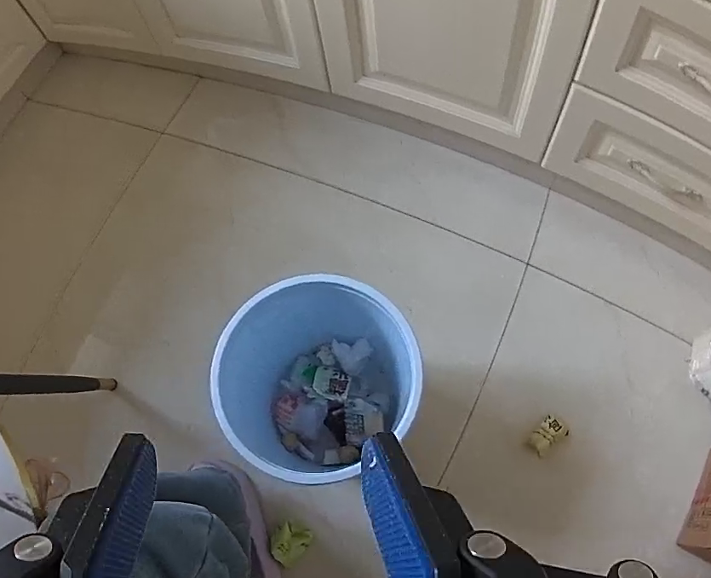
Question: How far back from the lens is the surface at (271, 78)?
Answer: 100.4cm

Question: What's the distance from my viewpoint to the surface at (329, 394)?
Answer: 78.2cm

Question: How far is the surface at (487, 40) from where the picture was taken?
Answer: 67.5cm

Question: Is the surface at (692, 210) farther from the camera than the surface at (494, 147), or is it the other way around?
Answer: The surface at (494, 147)

